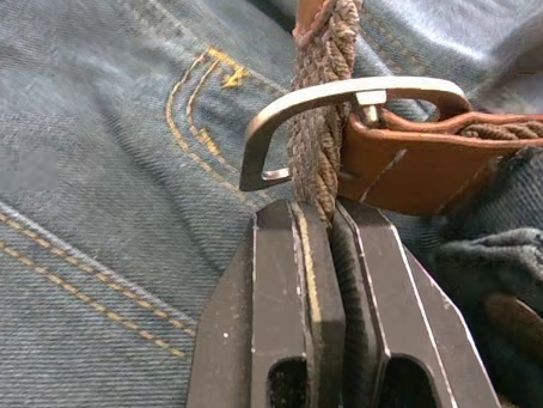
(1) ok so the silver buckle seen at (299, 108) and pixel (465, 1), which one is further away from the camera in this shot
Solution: pixel (465, 1)
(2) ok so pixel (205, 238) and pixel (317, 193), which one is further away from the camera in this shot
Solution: pixel (205, 238)
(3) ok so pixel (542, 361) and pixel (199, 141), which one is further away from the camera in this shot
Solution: pixel (199, 141)
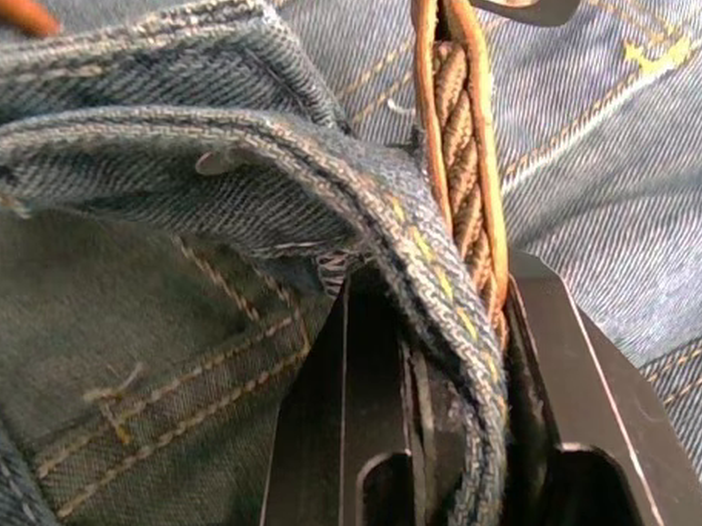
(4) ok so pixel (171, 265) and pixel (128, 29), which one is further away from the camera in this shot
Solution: pixel (171, 265)
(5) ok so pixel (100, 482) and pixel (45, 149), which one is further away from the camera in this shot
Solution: pixel (100, 482)
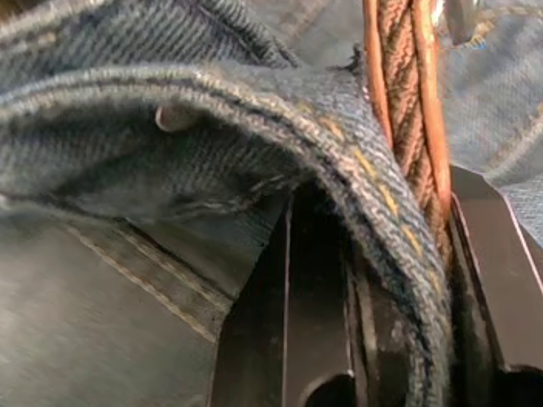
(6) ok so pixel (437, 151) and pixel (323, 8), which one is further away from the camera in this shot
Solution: pixel (323, 8)
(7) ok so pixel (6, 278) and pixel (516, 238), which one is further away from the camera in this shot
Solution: pixel (6, 278)
